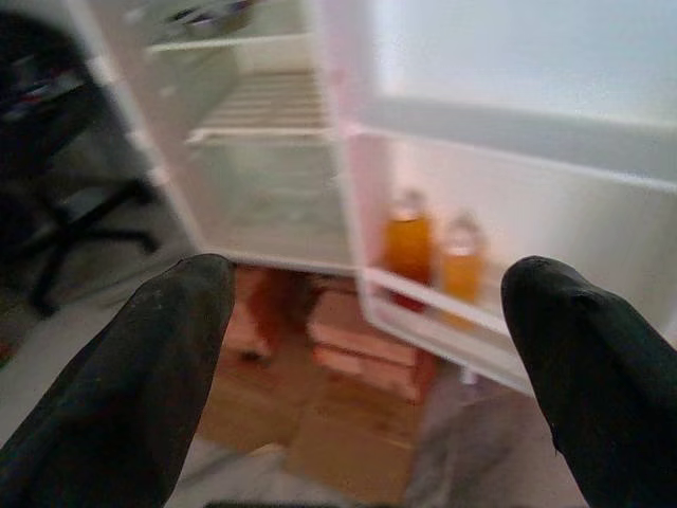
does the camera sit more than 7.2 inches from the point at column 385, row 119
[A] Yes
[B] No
A
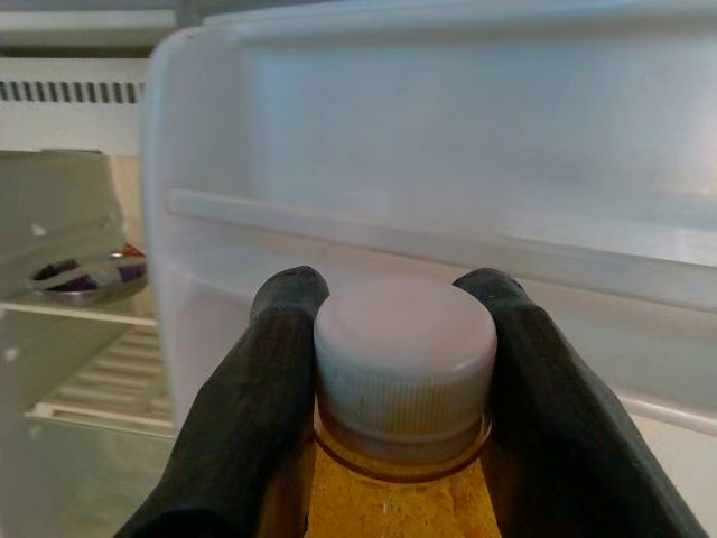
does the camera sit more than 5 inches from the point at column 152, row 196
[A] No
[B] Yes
B
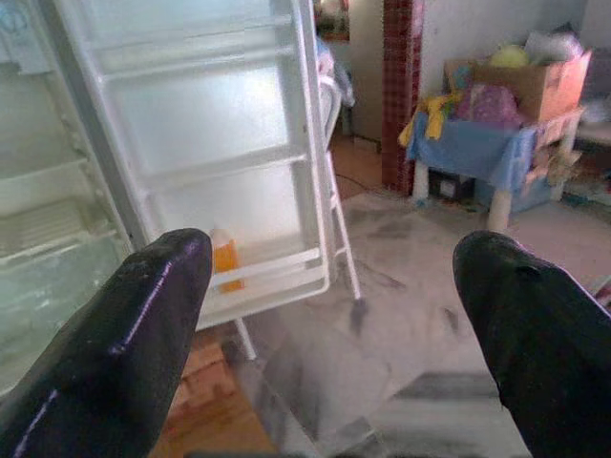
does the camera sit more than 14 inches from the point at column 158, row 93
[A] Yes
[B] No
A
